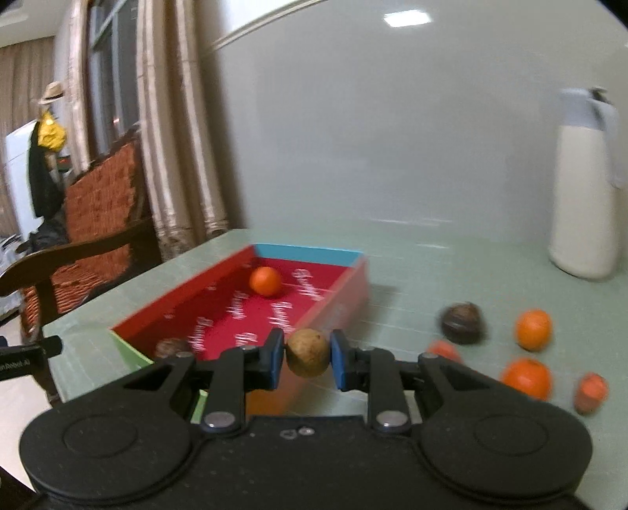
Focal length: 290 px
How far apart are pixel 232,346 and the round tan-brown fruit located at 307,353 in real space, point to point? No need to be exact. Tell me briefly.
The Euclidean distance from pixel 232,346 to the round tan-brown fruit located at 307,353 measures 8 inches.
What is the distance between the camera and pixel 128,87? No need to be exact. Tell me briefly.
From the viewpoint of this photo, pixel 128,87 is 45 inches away.
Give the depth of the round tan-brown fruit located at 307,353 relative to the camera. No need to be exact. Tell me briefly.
The distance from the camera to the round tan-brown fruit located at 307,353 is 4 inches.
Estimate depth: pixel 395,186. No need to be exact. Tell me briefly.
From the viewpoint of this photo, pixel 395,186 is 21 inches away.
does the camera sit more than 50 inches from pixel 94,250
no
